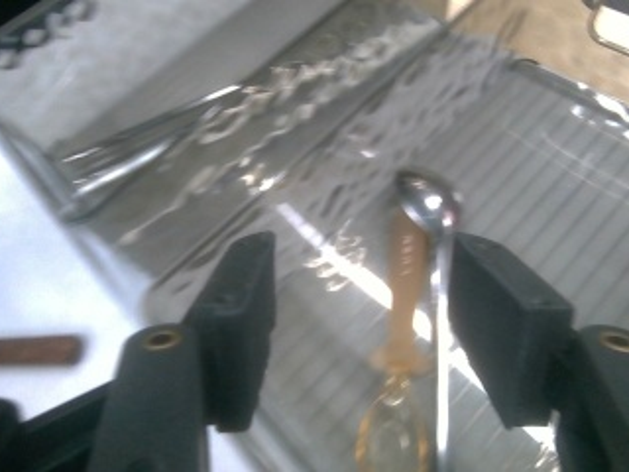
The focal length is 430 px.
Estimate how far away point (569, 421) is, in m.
0.07
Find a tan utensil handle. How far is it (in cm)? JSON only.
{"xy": [409, 238], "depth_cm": 20.7}
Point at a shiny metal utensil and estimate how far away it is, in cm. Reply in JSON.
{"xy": [392, 441], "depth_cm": 18.7}
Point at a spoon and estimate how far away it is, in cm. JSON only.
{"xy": [429, 201], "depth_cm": 21.7}
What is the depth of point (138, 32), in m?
0.30
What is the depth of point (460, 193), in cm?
23.5
